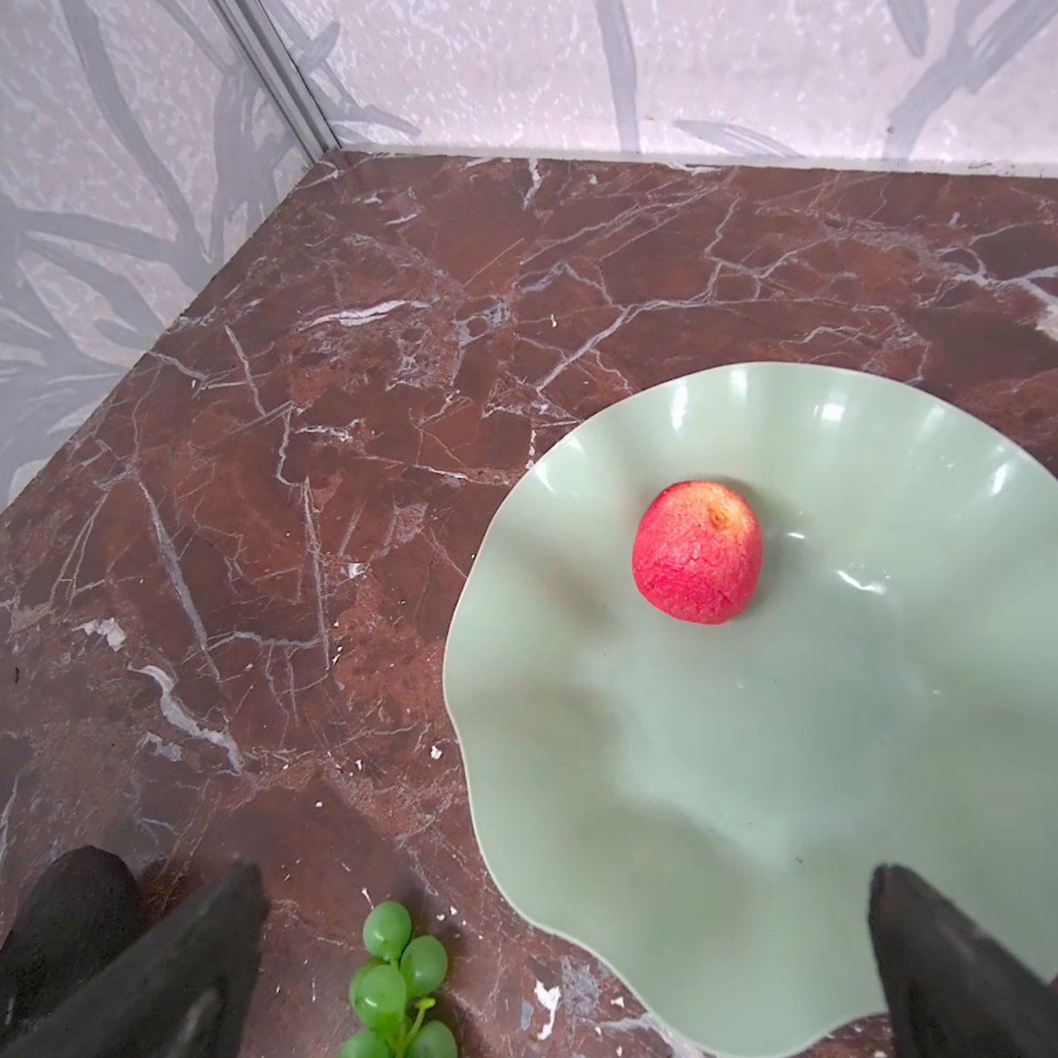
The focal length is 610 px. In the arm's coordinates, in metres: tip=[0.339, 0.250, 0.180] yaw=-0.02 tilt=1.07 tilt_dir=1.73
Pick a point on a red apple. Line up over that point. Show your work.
Red apple: at (697, 542)
Going straight down, the gripper lands at: (673, 928)
Gap right in the picture: about 0.025 m
Gap up in the picture: about 0.124 m
Picture right, in the arm's axes = (cos(yaw), sin(yaw)) = (cos(-0.02), sin(-0.02)) = (1.000, -0.020)
Picture up, in the arm's axes = (-sin(yaw), cos(yaw)) = (0.020, 1.000)
Move = gap right * picture right + gap up * picture up = 0.025 * (1.000, -0.020) + 0.124 * (0.020, 1.000) = (0.027, 0.123) m
Goal = tip + move = (0.339, 0.250) + (0.027, 0.123) = (0.366, 0.373) m
Length of the move = sqrt(0.027^2 + 0.123^2) = 0.126 m
Lined up already (within 0.02 m)? 0.126 >= 0.02, so no
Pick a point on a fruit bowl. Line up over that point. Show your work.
Fruit bowl: at (914, 715)
Going straight down, the gripper lands at: (673, 928)
Gap right in the picture: about 0.093 m
Gap up in the picture: about 0.065 m
Picture right, in the arm's axes = (cos(yaw), sin(yaw)) = (cos(-0.02), sin(-0.02)) = (1.000, -0.020)
Picture up, in the arm's axes = (-sin(yaw), cos(yaw)) = (0.020, 1.000)
Move = gap right * picture right + gap up * picture up = 0.093 * (1.000, -0.020) + 0.065 * (0.020, 1.000) = (0.094, 0.063) m
Goal = tip + move = (0.339, 0.250) + (0.094, 0.063) = (0.433, 0.313) m
Length of the move = sqrt(0.094^2 + 0.063^2) = 0.113 m
Lined up already (within 0.02 m)? 0.113 >= 0.02, so no
